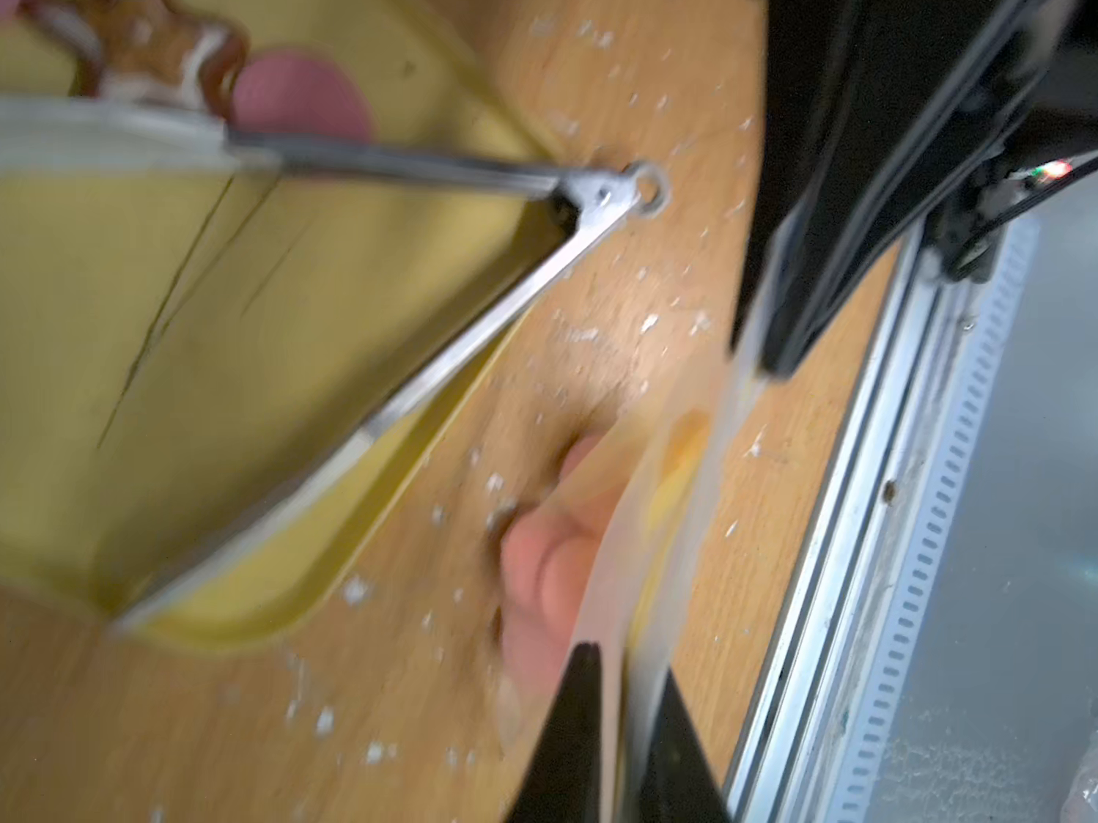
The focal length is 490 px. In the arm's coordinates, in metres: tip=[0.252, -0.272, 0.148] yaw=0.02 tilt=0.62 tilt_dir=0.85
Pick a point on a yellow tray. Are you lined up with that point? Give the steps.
Yellow tray: at (79, 338)
Where the gripper would land if it went straight down: (472, 502)
Error right in the picture ≈ -0.125 m
Error up in the picture ≈ 0.064 m
Picture right, in the arm's axes = (cos(yaw), sin(yaw)) = (cos(0.02), sin(0.02)) = (1.000, 0.020)
Picture up, in the arm's axes = (-sin(yaw), cos(yaw)) = (-0.020, 1.000)
Move = error right × picture right + error up × picture up = -0.125 × (1.000, 0.020) + 0.064 × (-0.020, 1.000) = (-0.126, 0.061) m
Target = tip + move = (0.252, -0.272) + (-0.126, 0.061) = (0.126, -0.211) m
Distance to move = √((-0.126)² + 0.061²) = 0.140 m
Lined up (within 0.02 m)? 0.140 ≥ 0.02, so no
